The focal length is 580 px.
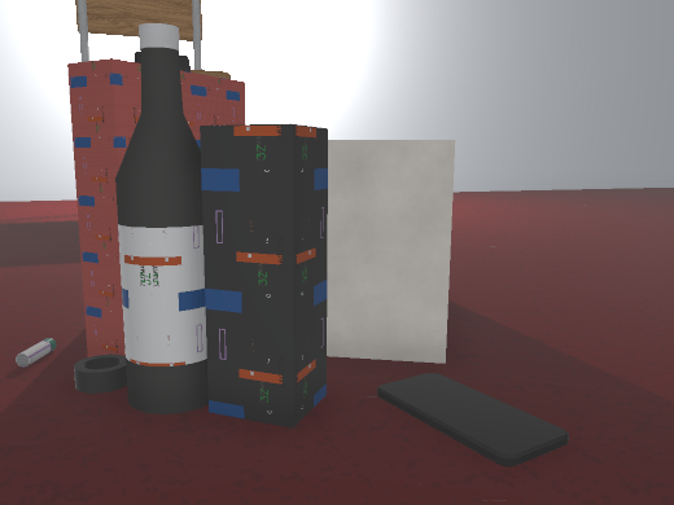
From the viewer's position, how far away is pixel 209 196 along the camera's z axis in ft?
1.427

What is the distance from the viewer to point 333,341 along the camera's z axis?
0.599m

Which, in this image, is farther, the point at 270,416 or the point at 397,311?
the point at 397,311

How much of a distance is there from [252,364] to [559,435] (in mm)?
230

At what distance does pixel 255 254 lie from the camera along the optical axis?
1.406 feet

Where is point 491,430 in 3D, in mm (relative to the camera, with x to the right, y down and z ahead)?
(112, 130, 424)

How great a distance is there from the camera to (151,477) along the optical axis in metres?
0.370

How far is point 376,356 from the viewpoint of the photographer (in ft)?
1.951

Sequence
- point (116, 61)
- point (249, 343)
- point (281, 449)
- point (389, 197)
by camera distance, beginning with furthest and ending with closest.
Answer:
point (389, 197)
point (116, 61)
point (249, 343)
point (281, 449)

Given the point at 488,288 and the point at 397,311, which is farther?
the point at 488,288

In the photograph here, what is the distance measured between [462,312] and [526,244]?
2.312ft

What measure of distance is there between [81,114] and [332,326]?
0.312m

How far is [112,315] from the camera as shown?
545 mm

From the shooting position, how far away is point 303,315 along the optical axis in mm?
444

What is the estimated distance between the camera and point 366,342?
59.4 cm

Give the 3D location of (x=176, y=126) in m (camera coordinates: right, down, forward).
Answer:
(-0.123, -0.097, 0.448)

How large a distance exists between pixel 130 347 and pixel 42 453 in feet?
0.324
